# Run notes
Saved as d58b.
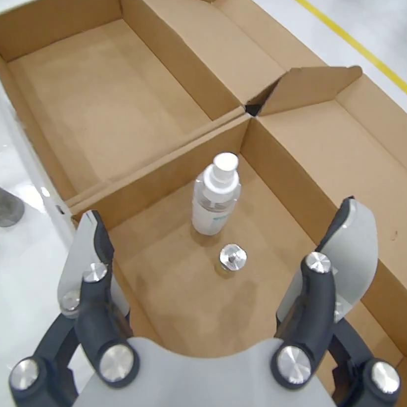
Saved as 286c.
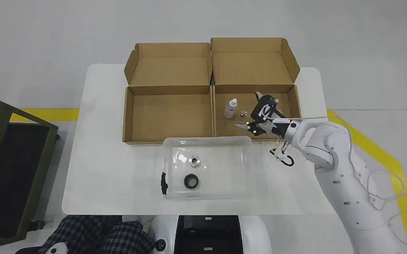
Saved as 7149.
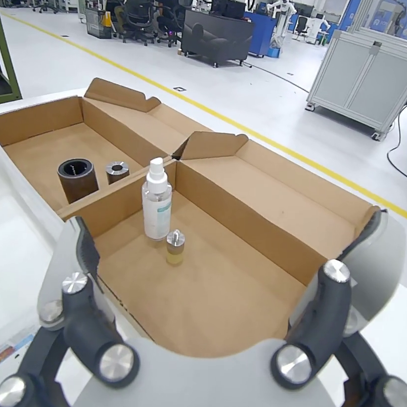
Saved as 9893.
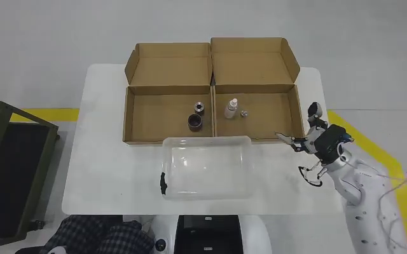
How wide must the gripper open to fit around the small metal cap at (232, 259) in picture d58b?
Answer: 3.0 centimetres
